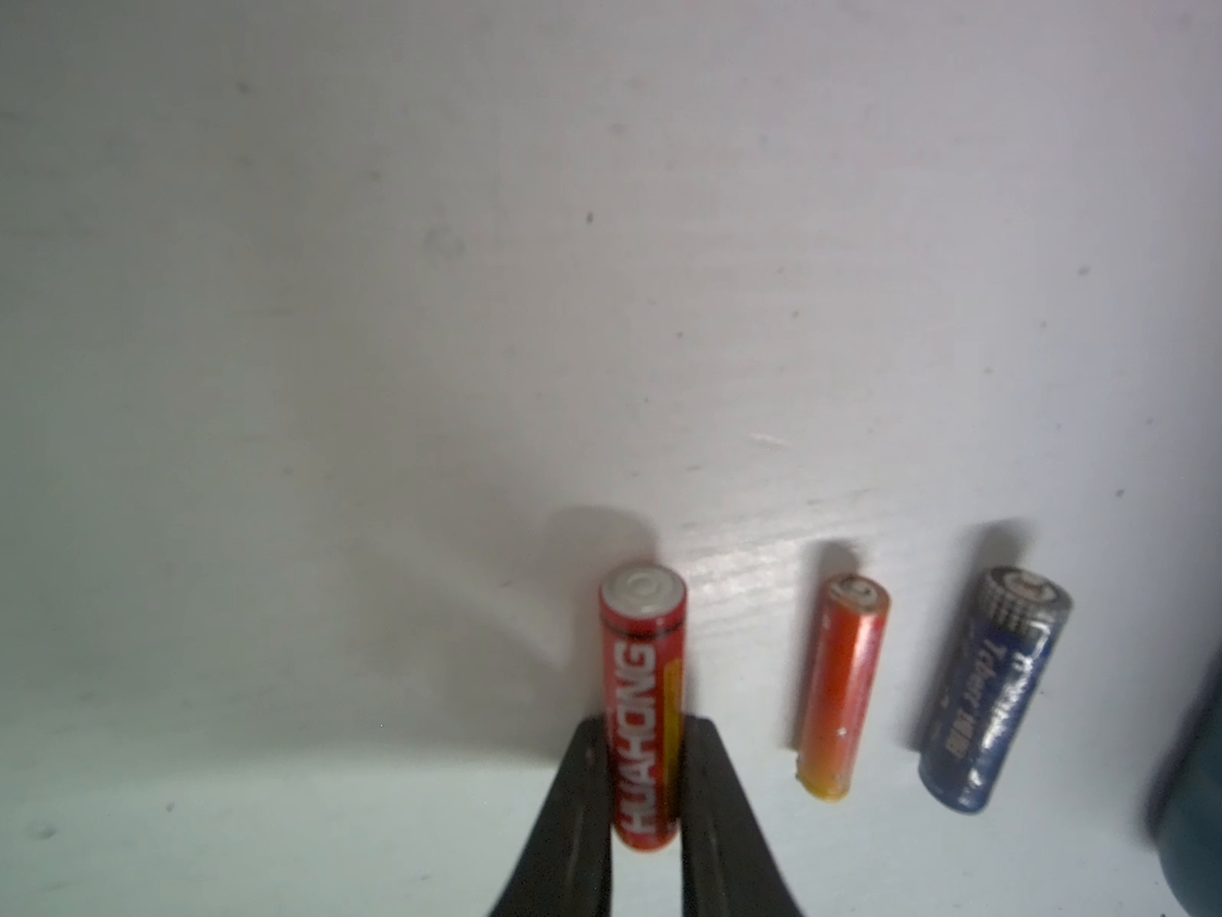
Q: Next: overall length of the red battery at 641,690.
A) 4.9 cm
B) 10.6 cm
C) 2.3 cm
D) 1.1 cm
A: A
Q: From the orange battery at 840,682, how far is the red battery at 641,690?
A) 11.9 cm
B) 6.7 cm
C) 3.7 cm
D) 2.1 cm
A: C
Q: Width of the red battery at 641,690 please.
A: 1.2 cm
